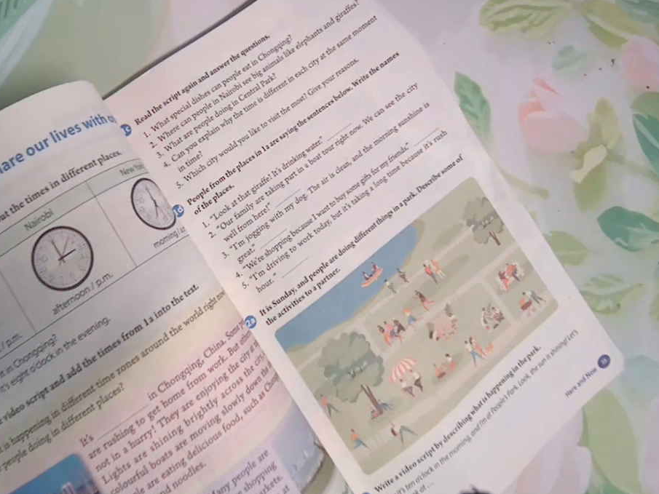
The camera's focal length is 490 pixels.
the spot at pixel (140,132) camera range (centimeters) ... 22
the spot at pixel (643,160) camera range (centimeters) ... 33
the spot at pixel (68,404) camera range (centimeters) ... 17
